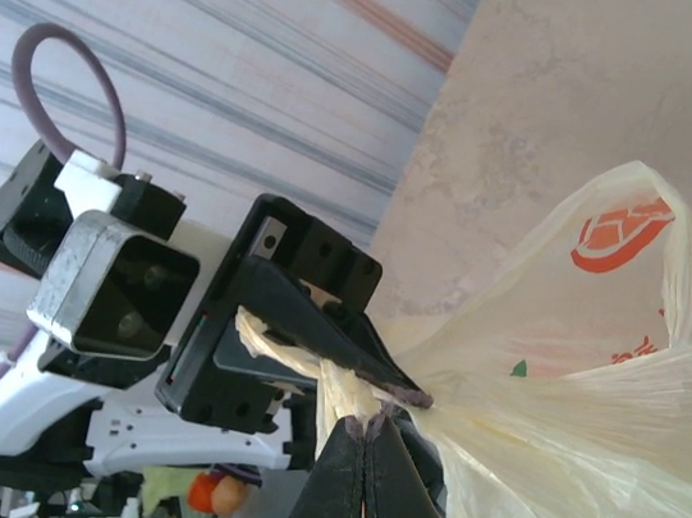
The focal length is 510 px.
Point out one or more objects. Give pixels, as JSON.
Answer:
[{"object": "bag", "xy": [592, 366]}]

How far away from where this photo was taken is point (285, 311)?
0.189 metres

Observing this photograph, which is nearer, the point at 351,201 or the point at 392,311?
the point at 392,311

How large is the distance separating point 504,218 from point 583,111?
0.136 m

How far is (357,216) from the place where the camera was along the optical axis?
866mm

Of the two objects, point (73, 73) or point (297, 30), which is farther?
point (297, 30)

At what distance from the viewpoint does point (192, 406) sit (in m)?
0.199

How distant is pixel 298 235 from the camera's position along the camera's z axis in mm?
224

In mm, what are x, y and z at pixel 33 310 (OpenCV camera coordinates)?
(-97, 16, 158)

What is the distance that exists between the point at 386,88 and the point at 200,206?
1.143 ft

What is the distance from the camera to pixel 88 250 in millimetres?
157

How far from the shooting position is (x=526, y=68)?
61.8 centimetres

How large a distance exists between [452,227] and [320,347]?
0.494 meters

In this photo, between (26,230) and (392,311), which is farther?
(392,311)

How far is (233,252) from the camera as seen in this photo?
216mm

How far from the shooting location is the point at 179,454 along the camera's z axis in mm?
491

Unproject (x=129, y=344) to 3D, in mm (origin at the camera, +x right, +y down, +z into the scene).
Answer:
(-72, 29, 168)
